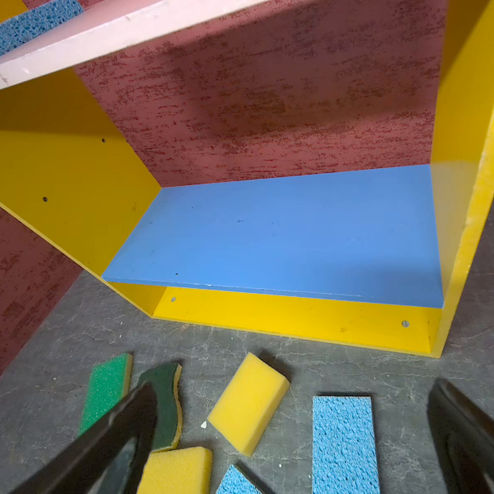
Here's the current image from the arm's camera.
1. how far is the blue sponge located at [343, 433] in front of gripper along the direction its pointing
Looks like 14.5 cm.
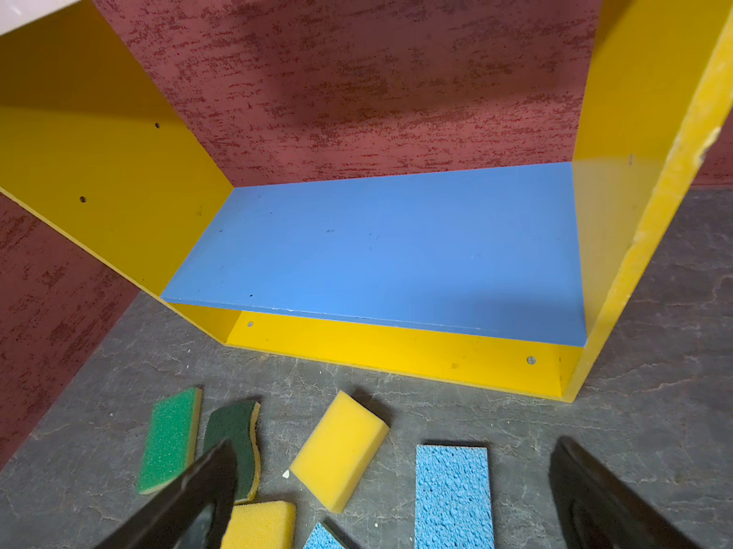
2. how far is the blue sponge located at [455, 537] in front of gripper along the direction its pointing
Looks like 10.9 cm.
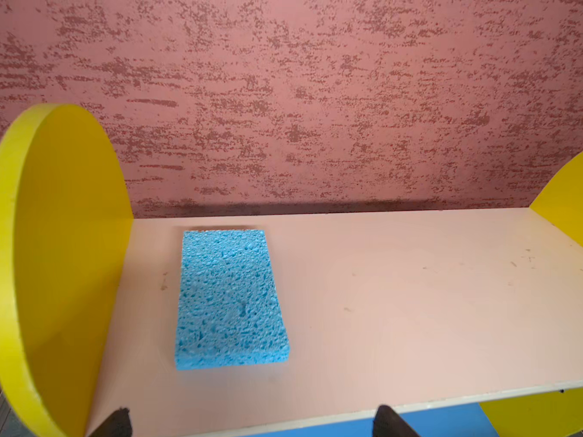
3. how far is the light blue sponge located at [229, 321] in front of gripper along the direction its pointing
Looks like 10.3 cm.
